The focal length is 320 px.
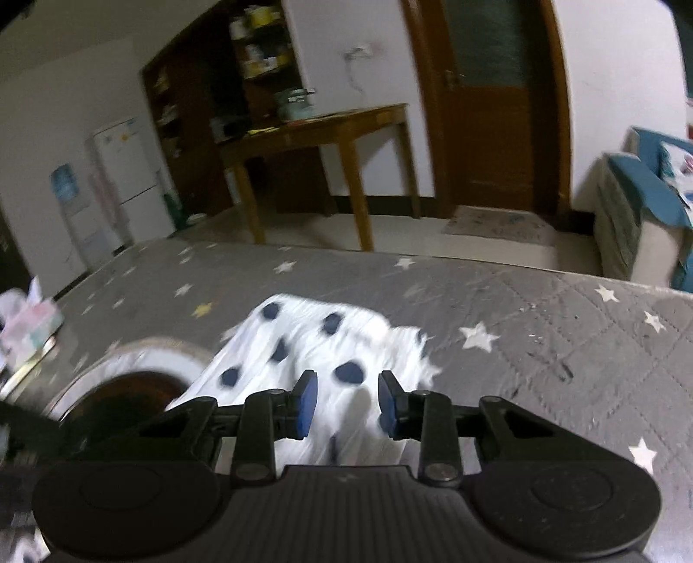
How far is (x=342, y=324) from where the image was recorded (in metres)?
0.218

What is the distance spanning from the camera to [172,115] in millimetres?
2826

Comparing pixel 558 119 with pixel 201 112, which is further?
pixel 201 112

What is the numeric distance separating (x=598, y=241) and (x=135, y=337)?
5.966 ft

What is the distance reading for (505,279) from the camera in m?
0.264

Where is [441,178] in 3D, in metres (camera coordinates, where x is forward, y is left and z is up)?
(1.871, -0.606, 0.776)

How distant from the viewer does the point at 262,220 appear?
9.038ft

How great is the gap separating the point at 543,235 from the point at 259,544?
6.394 feet

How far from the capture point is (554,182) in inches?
64.10

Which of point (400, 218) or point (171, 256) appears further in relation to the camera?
point (400, 218)

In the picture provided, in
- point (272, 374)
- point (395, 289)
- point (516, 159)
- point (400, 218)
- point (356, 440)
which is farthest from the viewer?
point (400, 218)

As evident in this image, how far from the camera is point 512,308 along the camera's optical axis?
23.2 cm

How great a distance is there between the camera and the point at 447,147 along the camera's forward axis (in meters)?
1.799

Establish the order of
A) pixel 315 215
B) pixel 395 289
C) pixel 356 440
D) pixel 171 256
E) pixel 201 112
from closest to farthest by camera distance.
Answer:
pixel 356 440 → pixel 395 289 → pixel 171 256 → pixel 315 215 → pixel 201 112

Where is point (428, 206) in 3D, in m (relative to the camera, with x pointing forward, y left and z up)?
(2.033, -0.548, 0.626)

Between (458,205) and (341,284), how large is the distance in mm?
2053

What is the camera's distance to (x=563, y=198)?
4.856 ft

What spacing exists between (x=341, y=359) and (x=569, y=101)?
1850 millimetres

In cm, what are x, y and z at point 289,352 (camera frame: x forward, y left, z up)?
(21.6, 3.9, -3.5)

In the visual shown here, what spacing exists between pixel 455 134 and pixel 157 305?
2.037 meters

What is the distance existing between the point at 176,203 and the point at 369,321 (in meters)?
3.975

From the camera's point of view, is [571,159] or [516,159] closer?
[571,159]

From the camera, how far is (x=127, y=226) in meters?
2.689
